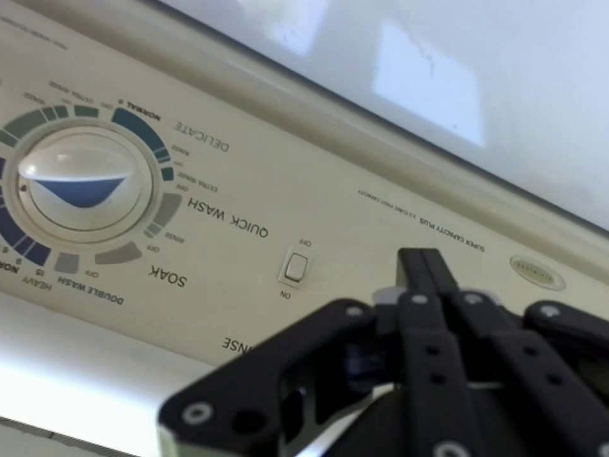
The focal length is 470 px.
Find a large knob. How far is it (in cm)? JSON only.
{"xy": [84, 173], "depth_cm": 21.8}
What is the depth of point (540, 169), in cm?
32.1
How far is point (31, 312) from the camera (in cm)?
22.2
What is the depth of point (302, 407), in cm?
10.3
